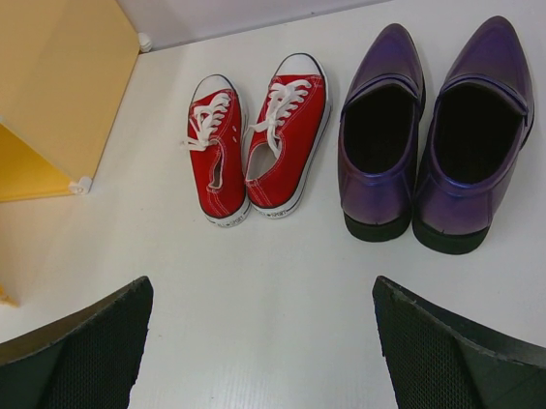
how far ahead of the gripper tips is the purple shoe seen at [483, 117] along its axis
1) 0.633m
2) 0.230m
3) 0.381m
2) 0.230m
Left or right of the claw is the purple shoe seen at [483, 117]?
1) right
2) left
1) right
